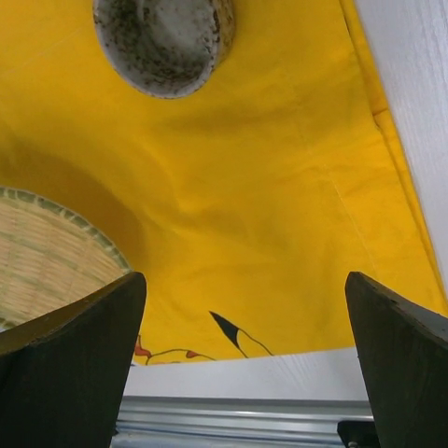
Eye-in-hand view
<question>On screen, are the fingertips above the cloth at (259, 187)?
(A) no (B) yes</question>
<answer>(A)</answer>
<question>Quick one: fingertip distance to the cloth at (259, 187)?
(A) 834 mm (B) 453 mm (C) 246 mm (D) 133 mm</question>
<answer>(D)</answer>
